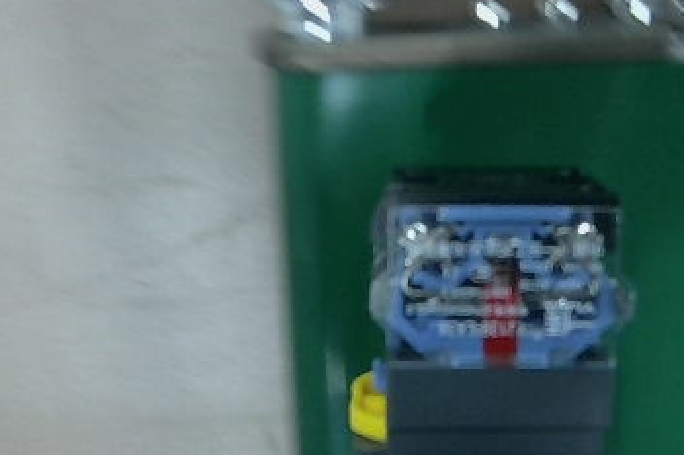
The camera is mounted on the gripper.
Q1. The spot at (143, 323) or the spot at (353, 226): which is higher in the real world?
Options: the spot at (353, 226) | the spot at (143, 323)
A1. the spot at (353, 226)

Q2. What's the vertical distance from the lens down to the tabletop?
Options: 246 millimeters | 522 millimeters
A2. 246 millimeters

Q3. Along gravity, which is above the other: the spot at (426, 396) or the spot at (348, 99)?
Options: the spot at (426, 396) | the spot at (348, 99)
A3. the spot at (426, 396)

